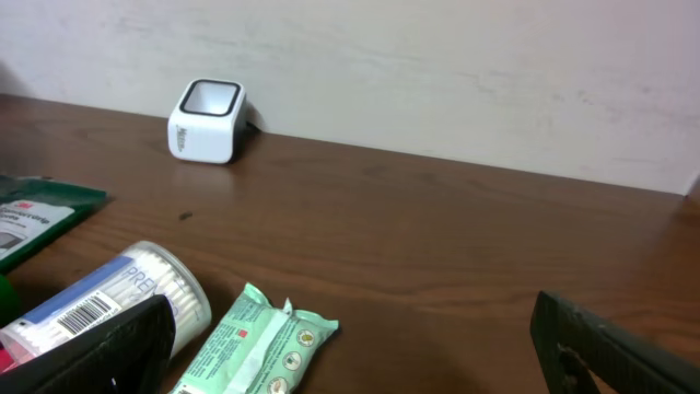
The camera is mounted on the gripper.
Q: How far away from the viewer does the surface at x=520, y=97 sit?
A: Around 55.6 centimetres.
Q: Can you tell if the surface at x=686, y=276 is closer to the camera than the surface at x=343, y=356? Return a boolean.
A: False
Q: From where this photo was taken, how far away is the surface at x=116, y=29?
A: Around 56.3 centimetres.
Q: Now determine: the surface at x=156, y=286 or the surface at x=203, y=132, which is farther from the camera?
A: The surface at x=203, y=132.
